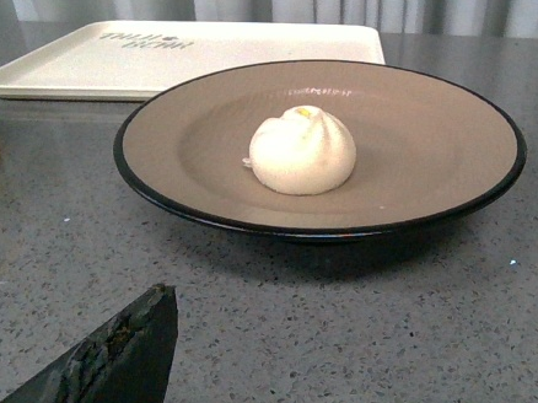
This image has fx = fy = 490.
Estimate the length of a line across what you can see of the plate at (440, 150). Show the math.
Physical size ≈ 21.1 cm
Edges: (114, 150), (525, 150)
Apparent size = 525 − 114 = 411 px
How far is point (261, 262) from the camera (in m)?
0.252
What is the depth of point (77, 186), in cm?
31.7
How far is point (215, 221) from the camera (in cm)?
19.7
